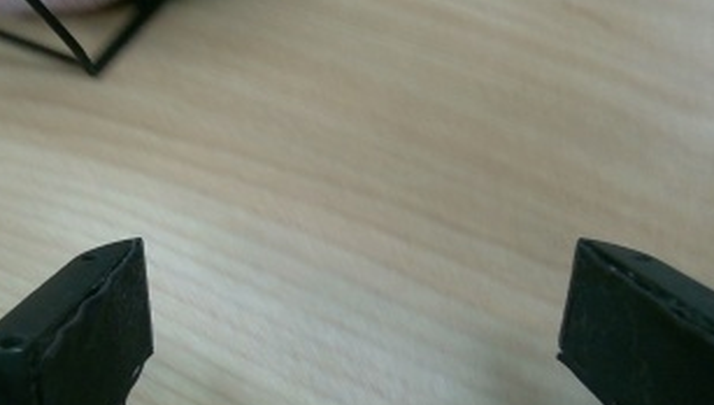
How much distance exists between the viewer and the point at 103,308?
0.232ft

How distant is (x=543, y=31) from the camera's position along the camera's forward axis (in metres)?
0.176

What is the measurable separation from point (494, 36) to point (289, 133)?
77mm

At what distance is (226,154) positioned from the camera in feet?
0.486

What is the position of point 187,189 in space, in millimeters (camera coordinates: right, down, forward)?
(-49, -4, 141)

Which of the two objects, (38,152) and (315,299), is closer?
(315,299)

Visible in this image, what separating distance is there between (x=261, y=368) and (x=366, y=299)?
0.030m

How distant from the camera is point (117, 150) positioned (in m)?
0.151

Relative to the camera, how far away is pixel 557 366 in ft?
0.393

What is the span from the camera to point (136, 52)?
17.3 centimetres

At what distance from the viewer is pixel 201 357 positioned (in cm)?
11.7

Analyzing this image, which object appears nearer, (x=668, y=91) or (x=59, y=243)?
(x=59, y=243)

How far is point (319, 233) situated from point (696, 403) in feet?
0.288

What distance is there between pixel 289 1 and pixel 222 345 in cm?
12.6

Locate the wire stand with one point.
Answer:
[91, 64]

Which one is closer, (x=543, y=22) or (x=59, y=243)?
(x=59, y=243)

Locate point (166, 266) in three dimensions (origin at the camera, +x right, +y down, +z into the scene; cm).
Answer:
(-5.1, 1.7, 12.9)

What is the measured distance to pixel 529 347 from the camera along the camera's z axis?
0.396 ft
